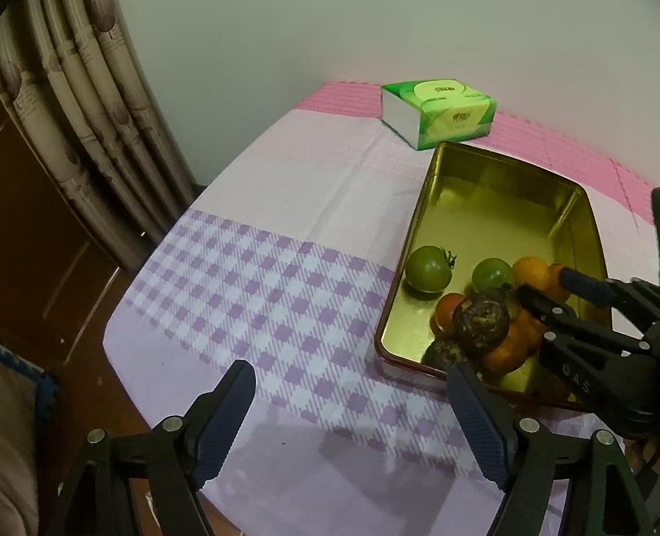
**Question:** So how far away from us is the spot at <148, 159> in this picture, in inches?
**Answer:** 32.5 inches

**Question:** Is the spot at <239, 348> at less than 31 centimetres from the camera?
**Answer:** yes

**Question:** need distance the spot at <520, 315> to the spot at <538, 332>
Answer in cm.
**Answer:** 2.0 centimetres

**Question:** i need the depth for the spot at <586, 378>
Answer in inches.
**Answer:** 3.4 inches

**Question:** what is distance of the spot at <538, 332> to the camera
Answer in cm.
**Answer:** 16.8 centimetres

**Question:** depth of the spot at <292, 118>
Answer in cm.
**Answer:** 42.4 centimetres

